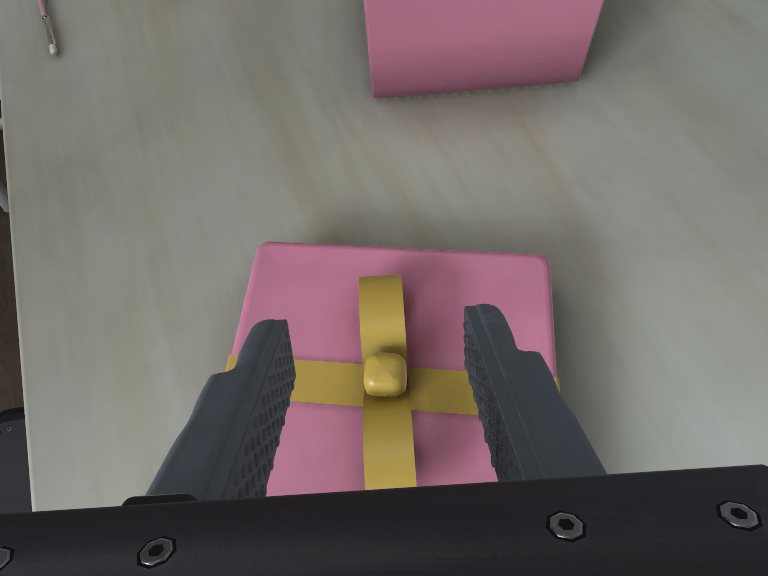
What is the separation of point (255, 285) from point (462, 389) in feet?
0.346

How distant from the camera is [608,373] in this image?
0.834 feet

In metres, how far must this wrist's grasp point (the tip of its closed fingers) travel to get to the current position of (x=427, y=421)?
0.070

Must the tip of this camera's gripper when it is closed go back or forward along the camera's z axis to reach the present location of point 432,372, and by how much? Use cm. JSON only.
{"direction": "forward", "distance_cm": 6.4}

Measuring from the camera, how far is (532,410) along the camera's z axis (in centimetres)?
10.8

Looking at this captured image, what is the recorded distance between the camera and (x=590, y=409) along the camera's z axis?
247 mm

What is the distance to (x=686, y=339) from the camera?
260mm

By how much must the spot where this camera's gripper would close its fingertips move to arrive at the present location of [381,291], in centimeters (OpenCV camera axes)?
(0.1, -1.5, 6.2)

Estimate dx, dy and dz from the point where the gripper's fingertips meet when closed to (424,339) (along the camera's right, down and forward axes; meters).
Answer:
(0.019, 0.006, 0.073)

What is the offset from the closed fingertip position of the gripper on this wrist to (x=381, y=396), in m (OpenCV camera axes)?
(0.001, 0.026, 0.048)

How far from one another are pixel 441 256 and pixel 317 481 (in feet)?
0.370

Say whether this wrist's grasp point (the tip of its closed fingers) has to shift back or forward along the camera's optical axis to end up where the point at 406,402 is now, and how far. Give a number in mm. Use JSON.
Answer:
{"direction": "forward", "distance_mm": 43}

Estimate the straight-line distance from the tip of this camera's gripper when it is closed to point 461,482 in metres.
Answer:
0.079

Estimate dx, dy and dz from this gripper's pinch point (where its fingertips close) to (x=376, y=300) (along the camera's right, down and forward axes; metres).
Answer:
(-0.001, -0.011, 0.059)

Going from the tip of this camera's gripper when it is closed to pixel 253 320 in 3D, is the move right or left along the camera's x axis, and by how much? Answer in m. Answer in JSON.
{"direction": "left", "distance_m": 0.057}

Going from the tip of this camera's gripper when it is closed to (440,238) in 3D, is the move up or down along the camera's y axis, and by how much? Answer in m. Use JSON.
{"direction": "up", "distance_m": 0.043}

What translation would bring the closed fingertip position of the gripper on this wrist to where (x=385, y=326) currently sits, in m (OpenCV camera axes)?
(0.002, -0.001, 0.055)

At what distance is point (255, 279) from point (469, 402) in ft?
0.368

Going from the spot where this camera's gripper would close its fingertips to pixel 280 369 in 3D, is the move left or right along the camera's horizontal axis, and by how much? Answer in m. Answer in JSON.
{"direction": "left", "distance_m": 0.026}

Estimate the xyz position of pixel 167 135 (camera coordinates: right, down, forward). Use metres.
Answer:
(-0.136, -0.096, 0.342)
